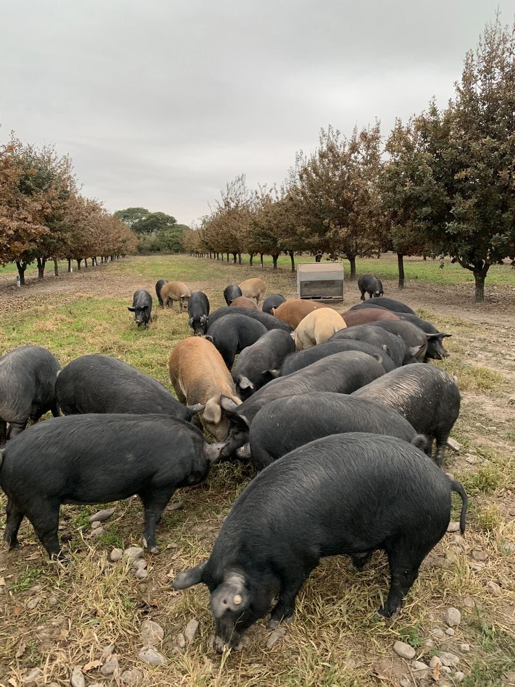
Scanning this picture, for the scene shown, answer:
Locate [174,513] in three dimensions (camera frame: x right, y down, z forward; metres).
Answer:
(-0.75, 1.54, 3.83)

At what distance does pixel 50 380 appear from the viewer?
220 inches

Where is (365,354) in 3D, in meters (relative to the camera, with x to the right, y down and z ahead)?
(1.30, 0.14, 5.08)

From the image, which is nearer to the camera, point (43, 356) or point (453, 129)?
point (43, 356)

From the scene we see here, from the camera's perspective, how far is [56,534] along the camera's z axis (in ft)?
10.5

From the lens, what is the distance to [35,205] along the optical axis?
17.8 metres

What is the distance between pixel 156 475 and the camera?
3336 mm

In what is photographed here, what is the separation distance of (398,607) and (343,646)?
0.45m

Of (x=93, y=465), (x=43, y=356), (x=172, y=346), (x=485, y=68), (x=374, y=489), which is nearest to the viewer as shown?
(x=374, y=489)

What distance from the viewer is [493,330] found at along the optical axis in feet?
34.9

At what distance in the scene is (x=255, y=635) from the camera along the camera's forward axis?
2598 mm

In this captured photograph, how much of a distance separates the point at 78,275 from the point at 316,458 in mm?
32969

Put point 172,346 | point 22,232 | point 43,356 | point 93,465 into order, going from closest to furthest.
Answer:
point 93,465 → point 43,356 → point 172,346 → point 22,232

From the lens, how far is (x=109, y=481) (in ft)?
10.5

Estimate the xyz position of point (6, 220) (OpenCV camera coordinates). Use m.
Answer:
(-9.08, -4.44, 15.24)

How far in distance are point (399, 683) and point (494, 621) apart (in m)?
0.80

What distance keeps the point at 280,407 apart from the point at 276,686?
1925 millimetres

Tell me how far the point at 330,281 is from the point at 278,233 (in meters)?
13.8

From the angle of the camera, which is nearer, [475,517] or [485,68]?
[475,517]

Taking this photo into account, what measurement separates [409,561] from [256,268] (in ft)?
125

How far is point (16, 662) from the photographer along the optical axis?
244 cm

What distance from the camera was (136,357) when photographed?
838 cm
